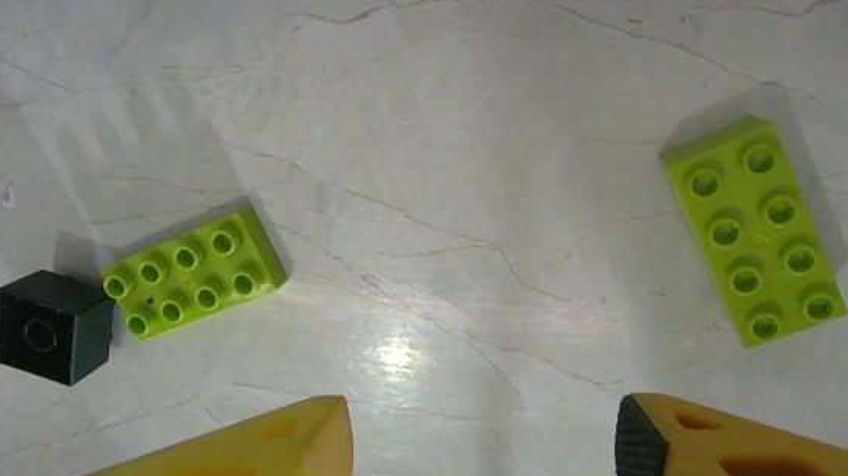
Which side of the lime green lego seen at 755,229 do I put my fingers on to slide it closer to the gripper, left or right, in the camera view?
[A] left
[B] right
[B]
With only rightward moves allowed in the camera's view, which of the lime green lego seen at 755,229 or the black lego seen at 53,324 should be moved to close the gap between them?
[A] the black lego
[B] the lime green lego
[A]
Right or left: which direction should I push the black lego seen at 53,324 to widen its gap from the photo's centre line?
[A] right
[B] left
[B]
